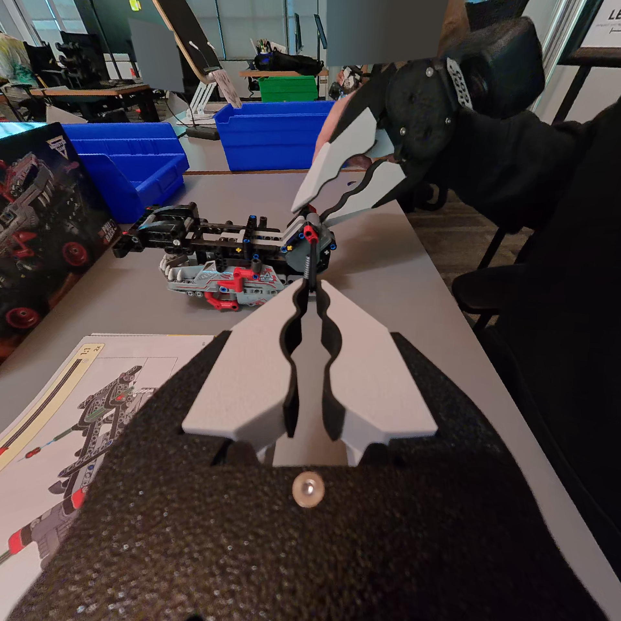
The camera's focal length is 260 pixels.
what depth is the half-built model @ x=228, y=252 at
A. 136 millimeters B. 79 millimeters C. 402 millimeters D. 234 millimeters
D. 234 millimeters
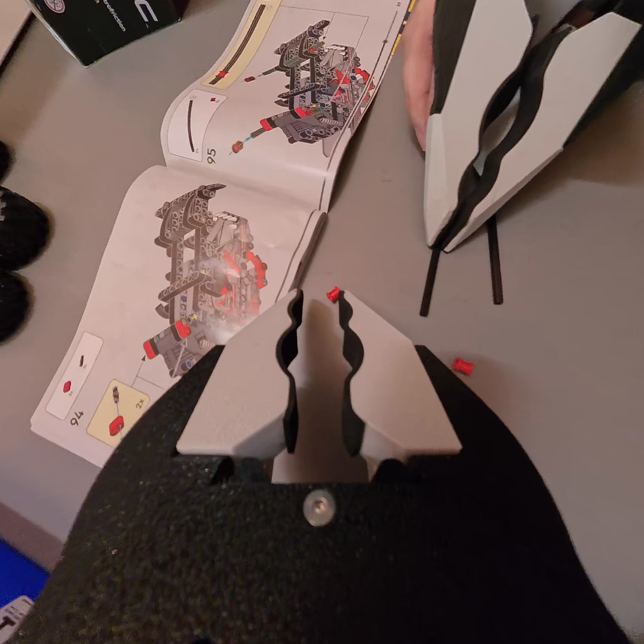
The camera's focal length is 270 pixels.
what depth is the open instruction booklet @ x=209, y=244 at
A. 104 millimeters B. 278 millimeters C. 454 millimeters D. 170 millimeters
D. 170 millimeters
